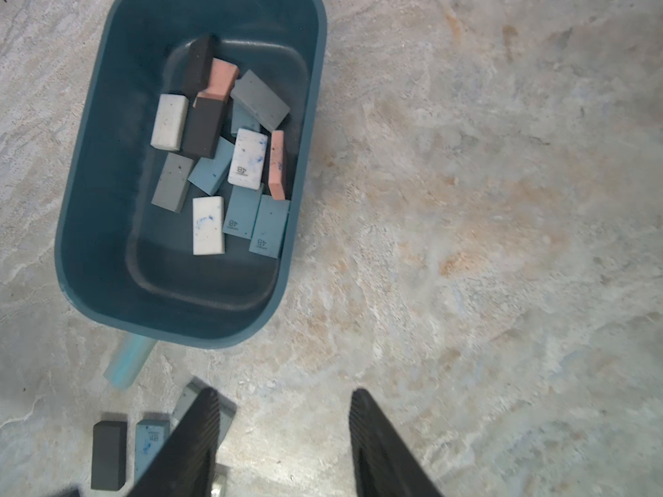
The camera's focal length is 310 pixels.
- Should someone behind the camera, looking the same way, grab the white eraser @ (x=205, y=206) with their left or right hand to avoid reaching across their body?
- left
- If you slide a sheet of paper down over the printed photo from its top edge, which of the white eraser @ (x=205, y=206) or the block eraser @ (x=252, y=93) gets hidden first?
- the block eraser
